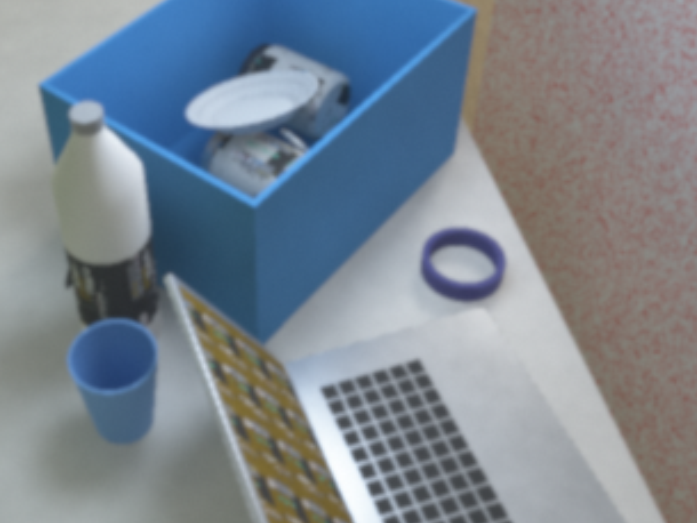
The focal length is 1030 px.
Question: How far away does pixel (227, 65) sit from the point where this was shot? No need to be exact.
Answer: 1338 mm.

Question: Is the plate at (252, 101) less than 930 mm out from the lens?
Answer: No.

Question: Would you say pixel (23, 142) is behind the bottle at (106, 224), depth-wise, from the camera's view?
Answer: Yes.

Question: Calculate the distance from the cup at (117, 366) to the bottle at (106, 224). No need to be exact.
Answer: 169 mm.

